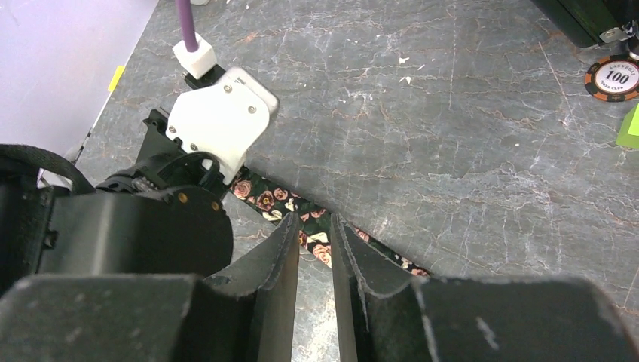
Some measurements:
Which of right or left would make the claim 'the chip at pixel x=611, y=79 isn't on the gripper's ___' a lie, judging by the camera view?
A: left B: right
-> B: right
To get the chip at pixel x=611, y=79 more centred, should the arm rotate the camera a bit right?
A: yes B: no
-> A: yes
